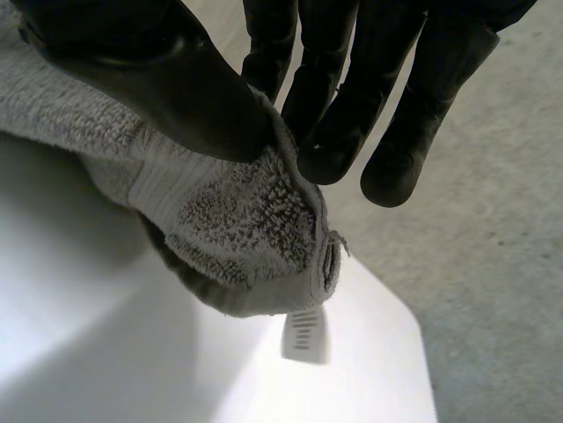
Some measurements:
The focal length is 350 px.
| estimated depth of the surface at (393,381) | 43.8 centimetres |
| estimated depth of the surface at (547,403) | 65.0 centimetres |
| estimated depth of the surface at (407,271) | 67.9 centimetres |
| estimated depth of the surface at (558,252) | 59.5 centimetres |
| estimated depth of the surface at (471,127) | 59.5 centimetres |
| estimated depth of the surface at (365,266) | 69.8 centimetres |
